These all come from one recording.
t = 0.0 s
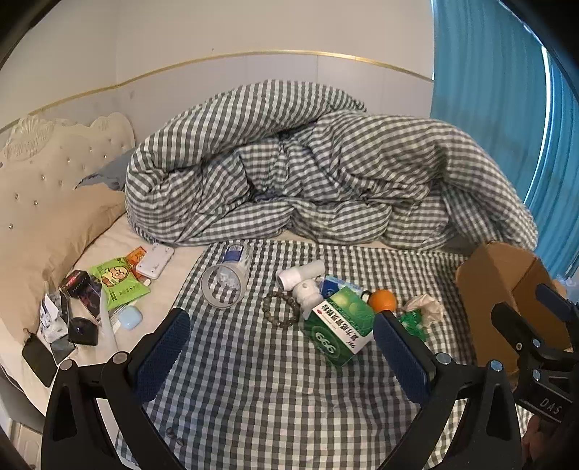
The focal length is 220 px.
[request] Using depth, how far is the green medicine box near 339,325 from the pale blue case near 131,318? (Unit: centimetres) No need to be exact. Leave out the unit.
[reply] 39
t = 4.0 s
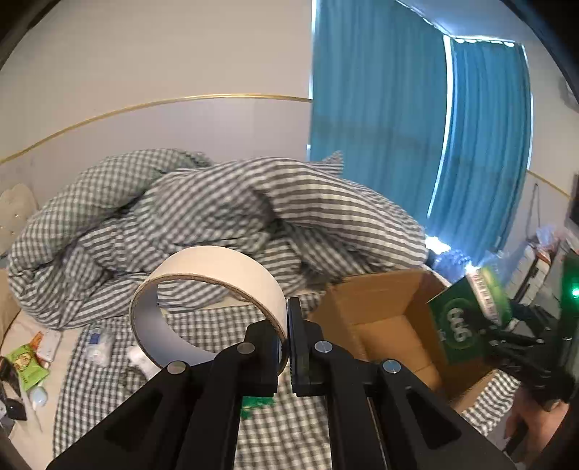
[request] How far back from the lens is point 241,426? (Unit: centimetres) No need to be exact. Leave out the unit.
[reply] 29
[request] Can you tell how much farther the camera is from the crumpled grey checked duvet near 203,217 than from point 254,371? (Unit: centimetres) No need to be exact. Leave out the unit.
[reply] 37
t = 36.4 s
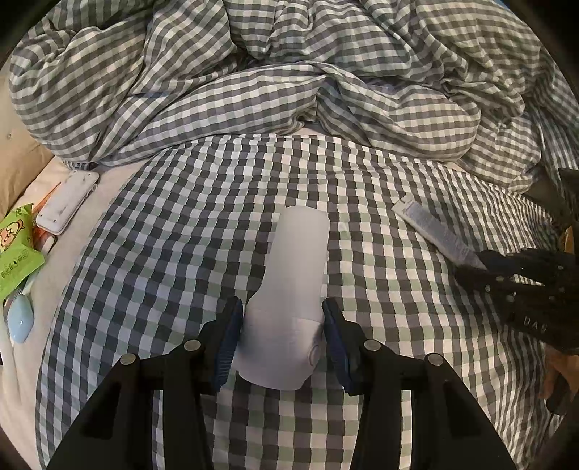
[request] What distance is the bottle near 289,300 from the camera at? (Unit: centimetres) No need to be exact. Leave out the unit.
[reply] 10
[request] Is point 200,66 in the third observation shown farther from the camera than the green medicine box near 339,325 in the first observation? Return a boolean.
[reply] False
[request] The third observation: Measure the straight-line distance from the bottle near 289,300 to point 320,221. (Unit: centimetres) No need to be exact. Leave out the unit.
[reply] 5
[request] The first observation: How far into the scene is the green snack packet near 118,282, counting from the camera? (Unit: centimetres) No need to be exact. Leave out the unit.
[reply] 38
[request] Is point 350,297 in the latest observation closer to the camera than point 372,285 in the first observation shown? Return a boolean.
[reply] True
